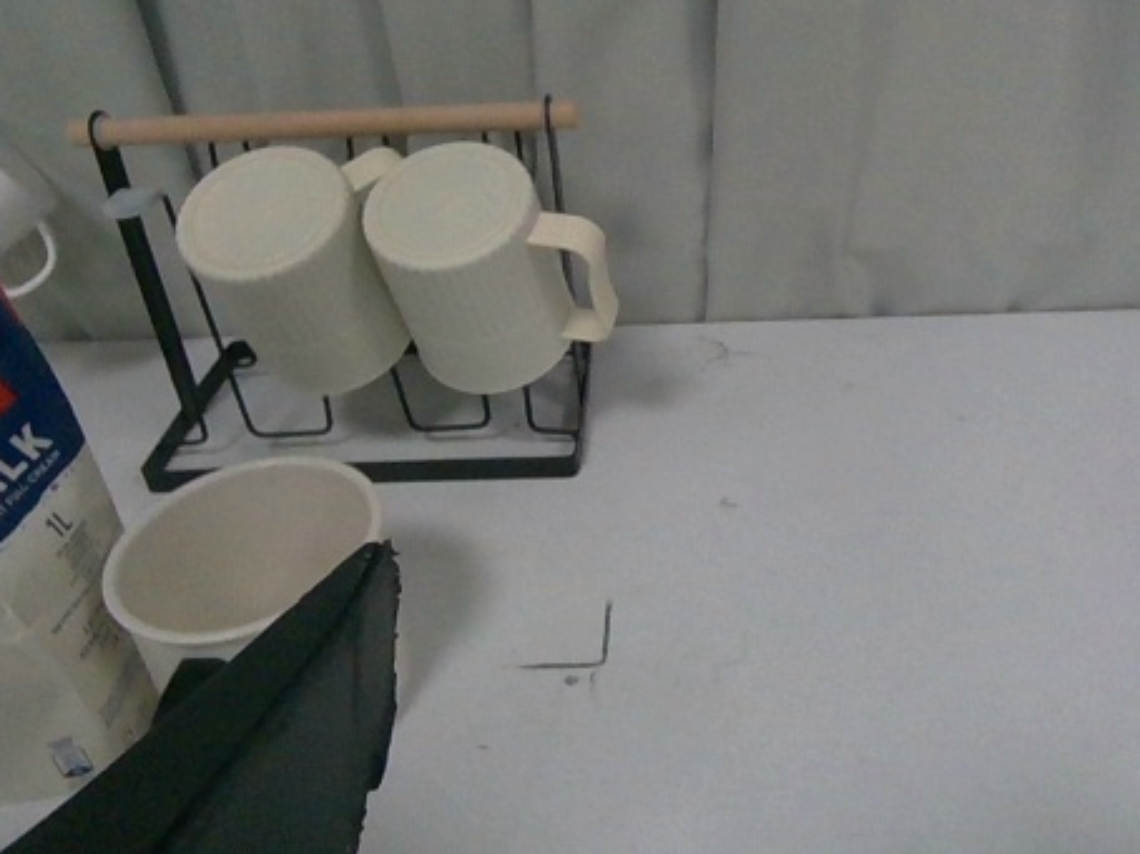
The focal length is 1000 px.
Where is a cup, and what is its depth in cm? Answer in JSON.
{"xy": [249, 536], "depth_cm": 40.1}
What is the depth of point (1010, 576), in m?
0.449
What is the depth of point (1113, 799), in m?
0.355
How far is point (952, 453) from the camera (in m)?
0.525
